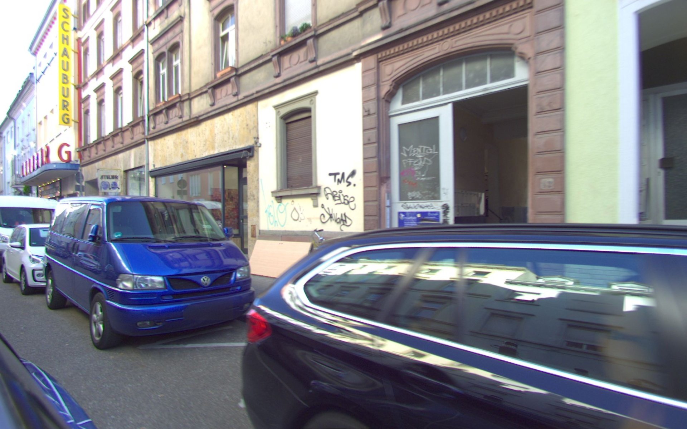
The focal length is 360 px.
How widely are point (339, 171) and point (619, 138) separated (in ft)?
14.6

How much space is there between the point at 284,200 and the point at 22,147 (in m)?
36.3

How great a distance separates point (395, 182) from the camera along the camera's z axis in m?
6.57

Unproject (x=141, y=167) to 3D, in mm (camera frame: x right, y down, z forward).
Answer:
(-7882, -1785, 14316)

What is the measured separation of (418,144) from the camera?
301 inches

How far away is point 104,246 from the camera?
14.0 ft

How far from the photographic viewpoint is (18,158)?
114 ft

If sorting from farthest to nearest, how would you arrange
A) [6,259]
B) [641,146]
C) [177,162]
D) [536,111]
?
[177,162] > [6,259] > [536,111] > [641,146]

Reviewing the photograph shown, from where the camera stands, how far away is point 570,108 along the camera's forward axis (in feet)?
15.1

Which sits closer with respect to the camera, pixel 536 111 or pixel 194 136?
pixel 536 111

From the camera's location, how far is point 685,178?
17.9 feet

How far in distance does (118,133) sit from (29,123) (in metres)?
24.3

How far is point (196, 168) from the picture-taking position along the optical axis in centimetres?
1095

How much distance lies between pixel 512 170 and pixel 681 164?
7.19 meters

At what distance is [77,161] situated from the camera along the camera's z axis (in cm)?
1999

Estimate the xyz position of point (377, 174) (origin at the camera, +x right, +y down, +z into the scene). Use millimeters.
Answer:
(712, -683, 6502)

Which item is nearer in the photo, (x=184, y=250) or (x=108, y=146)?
(x=184, y=250)

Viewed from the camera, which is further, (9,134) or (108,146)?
(9,134)

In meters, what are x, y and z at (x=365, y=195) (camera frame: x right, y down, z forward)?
(0.51, -0.33, 6.60)

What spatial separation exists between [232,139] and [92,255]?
5.84 meters

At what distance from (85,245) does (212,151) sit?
612 cm

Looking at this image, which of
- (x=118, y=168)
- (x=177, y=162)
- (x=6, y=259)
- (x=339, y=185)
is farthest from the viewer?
(x=118, y=168)

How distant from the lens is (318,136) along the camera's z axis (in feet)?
24.9
